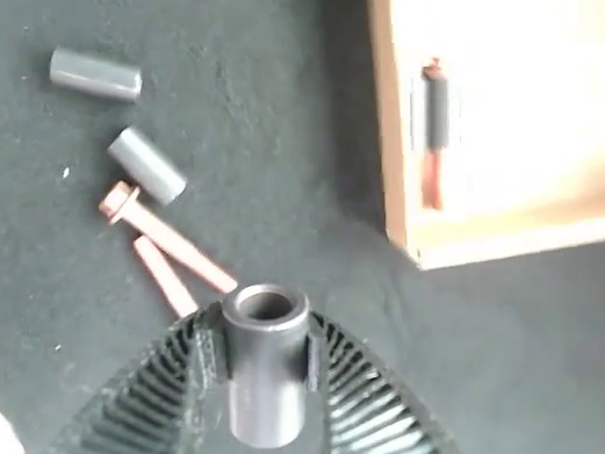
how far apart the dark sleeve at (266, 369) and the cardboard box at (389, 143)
Around 0.174 m.

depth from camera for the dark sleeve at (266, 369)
Around 0.118 m.

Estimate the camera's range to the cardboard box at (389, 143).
Around 0.267 m.

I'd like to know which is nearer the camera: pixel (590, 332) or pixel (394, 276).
Pixel (394, 276).

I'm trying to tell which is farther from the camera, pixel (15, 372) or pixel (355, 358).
Pixel (15, 372).

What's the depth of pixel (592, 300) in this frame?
Around 0.337 m.

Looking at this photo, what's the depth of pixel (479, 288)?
Around 0.312 m.

